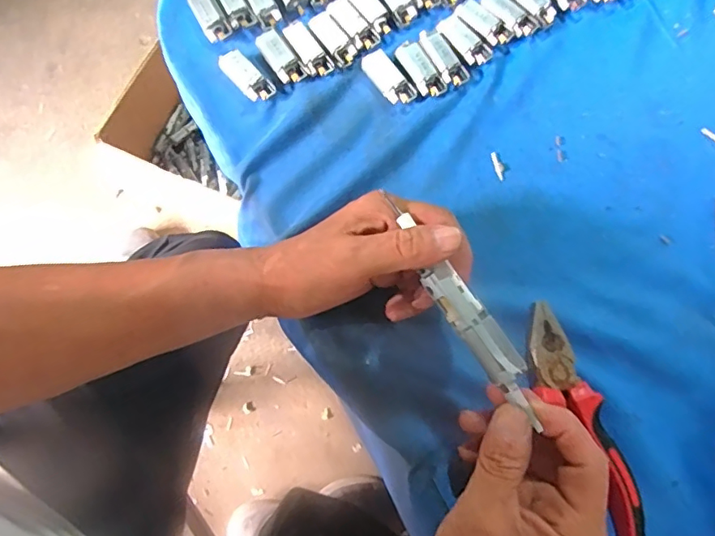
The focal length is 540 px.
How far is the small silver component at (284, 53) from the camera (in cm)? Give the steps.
Edge pixels: (262, 33), (297, 82)
Physical size ≈ 4.5 cm
Apparent size = √((297 - 262)² + (82 - 33)²) = 60 px
Distance from the camera = focal length × physical size / apparent size = 540 × 4.5 / 60 = 40.5 cm
